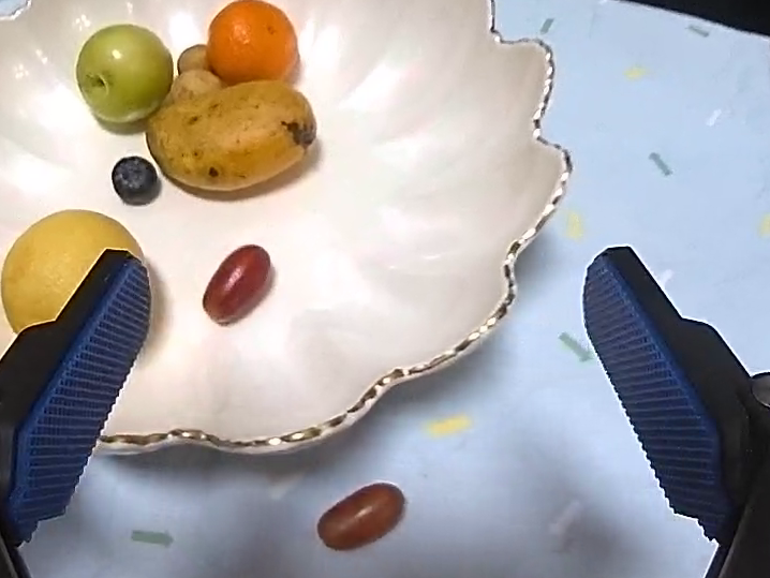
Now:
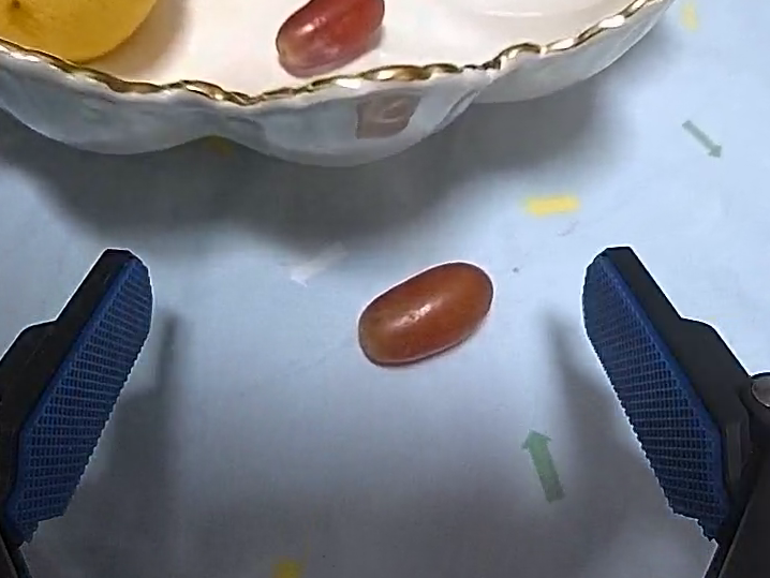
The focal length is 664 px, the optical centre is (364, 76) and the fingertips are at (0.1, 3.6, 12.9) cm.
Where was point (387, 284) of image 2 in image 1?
[330, 502]
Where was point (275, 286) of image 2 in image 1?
[255, 504]
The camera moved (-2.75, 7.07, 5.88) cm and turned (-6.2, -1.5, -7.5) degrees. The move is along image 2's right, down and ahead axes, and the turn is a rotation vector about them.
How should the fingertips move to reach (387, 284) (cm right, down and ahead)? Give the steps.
Same point in image 1: (330, 502)
Lens distortion: too large to triangulate
Estimated depth ≈ 14.8 cm
Right of the camera ≈ 0.5 cm
Down from the camera ≈ 4.8 cm
Offset = (right, down, depth) − fingertips = (0.5, 4.8, 14.8) − (0.1, 3.6, 12.9) = (0.4, 1.2, 1.9) cm
Between the fingers? no
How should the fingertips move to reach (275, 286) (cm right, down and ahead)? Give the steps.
Same point in image 1: (255, 504)
Lens distortion: too large to triangulate
Estimated depth ≈ 14.6 cm
Right of the camera ≈ -2.1 cm
Down from the camera ≈ 4.8 cm
Offset = (right, down, depth) − fingertips = (-2.1, 4.8, 14.6) − (0.1, 3.6, 12.9) = (-2.2, 1.2, 1.7) cm
Between the fingers? maybe
